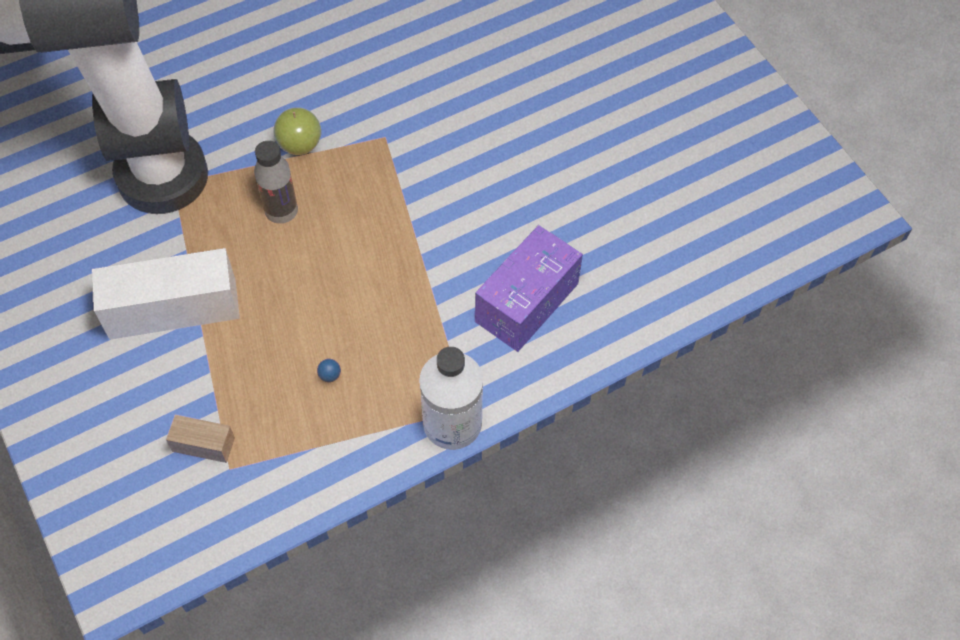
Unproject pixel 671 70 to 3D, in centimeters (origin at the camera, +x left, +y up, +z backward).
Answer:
(-26.4, 34.4, -170.8)

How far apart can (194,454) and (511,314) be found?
0.40 meters

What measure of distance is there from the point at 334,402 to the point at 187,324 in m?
0.21

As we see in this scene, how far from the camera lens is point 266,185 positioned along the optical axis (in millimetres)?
1509

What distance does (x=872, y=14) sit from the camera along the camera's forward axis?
103.76 inches

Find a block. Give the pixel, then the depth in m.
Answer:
[200,438], 1.399 m

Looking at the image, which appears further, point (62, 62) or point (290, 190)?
point (62, 62)

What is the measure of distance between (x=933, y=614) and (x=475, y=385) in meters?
1.08

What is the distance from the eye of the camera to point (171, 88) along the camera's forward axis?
4.841ft

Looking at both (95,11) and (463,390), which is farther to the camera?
(463,390)

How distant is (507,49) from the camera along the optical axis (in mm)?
1724

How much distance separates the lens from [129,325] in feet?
4.85

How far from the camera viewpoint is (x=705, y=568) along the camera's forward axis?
6.717 feet

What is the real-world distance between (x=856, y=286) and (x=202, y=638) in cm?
132.1

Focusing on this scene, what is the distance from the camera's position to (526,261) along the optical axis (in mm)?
1472

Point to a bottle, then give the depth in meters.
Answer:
(274, 183), 1.505 meters

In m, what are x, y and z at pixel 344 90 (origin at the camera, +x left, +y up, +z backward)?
(0.184, 0.312, -1.687)

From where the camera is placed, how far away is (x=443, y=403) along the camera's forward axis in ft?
4.37

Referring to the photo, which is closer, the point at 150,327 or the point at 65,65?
the point at 150,327
